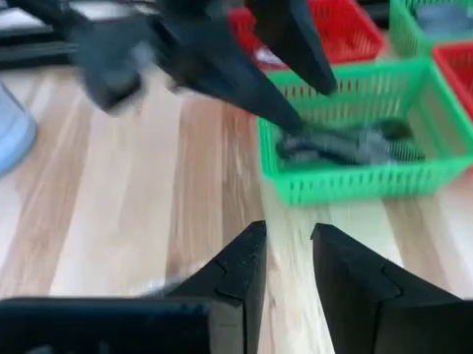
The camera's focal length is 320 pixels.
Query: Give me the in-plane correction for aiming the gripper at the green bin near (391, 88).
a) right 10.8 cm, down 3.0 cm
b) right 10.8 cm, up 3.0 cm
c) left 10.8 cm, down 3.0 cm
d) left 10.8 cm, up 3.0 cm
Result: b
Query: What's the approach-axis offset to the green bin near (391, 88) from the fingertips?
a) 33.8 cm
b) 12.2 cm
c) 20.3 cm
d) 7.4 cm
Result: c
